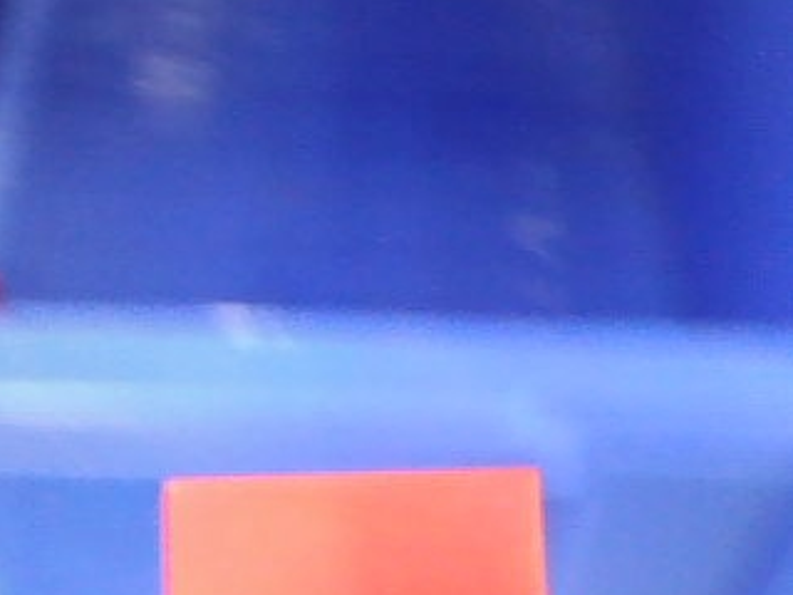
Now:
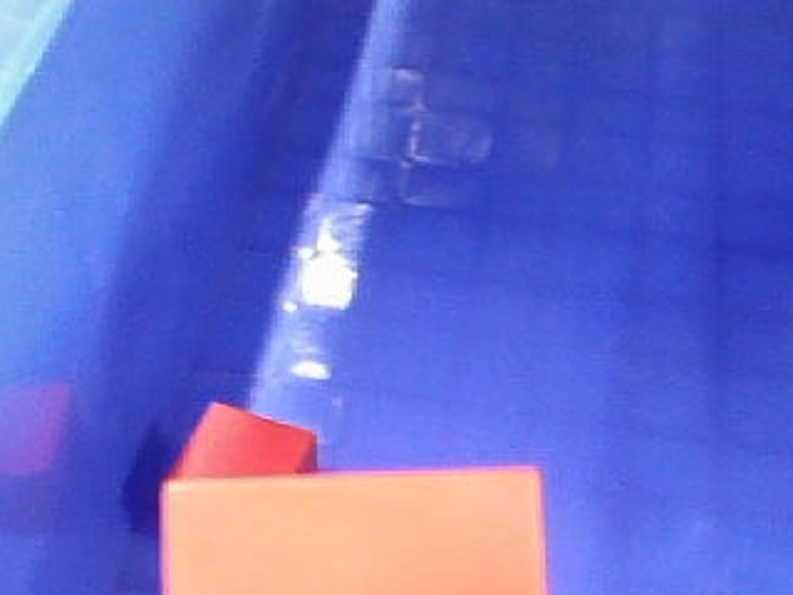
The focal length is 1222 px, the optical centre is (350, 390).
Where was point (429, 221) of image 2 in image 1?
[97, 100]
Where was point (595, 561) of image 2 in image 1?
hidden
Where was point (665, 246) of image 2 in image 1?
[305, 102]
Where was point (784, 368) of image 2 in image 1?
[405, 186]
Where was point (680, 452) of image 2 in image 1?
[320, 260]
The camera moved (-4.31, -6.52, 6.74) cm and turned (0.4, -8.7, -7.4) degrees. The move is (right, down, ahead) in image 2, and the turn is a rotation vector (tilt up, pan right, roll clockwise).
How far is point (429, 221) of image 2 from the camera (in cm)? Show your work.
Same point in image 1: (97, 100)
Lens distortion: small
Without the rotation = (97, 100) rotated by (-0.4, 8.7, 7.4) degrees = (324, 96)
Parallax in y = 96 - 221 = -125 px
Pixels from centre = 96 - 390 = -294 px
Depth = (focal length × move down - pixels from centre × move ahead) / parallax = (1222 × (-6.52) - (-294) × 6.74) / (-125) = (-7967.44 - (-1981.56)) / (-125) = -5985.88 / (-125) = 47.9 cm
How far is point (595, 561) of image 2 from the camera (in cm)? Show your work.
Same point in image 1: hidden, so can't triangulate
Depth by eye ≈ 38.3 cm
